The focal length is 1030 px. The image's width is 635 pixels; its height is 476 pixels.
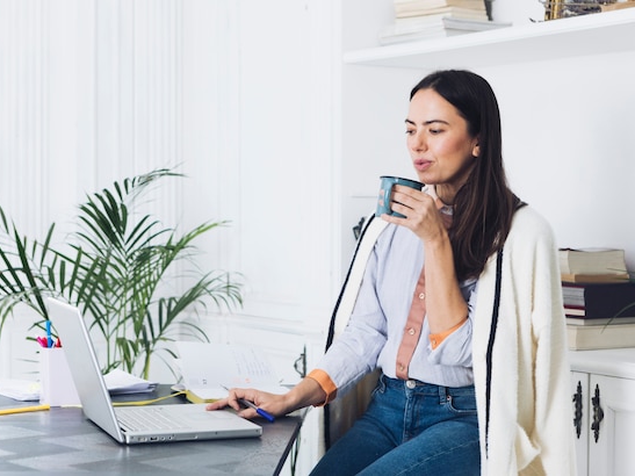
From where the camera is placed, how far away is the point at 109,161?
4.04 meters

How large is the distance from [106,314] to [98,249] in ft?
0.93

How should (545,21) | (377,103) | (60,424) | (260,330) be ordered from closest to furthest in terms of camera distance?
(60,424)
(545,21)
(377,103)
(260,330)

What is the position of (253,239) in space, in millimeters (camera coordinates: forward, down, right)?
(4073, 7, -253)

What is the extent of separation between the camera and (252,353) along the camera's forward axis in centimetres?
252

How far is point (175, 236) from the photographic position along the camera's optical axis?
4.24 meters

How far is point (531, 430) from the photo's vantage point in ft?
7.40

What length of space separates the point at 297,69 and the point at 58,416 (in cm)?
204

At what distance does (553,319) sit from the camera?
7.34 ft

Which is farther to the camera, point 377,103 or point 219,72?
point 219,72

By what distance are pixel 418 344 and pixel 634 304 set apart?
0.79 meters

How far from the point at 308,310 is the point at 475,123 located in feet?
4.04

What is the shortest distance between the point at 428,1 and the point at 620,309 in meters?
1.08

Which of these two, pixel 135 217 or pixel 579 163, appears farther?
pixel 135 217

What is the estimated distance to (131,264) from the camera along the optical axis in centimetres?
373

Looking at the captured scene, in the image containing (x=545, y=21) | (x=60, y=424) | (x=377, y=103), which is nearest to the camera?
(x=60, y=424)

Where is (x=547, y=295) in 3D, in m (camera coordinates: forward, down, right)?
(2.22, 0.12, 0.50)

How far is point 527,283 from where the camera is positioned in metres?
2.23

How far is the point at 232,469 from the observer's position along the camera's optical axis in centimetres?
169

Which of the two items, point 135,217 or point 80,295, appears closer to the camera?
point 80,295

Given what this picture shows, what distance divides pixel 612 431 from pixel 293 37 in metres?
1.98

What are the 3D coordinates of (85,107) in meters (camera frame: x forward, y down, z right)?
(3.97, -0.51, -0.90)

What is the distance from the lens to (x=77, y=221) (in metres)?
3.93
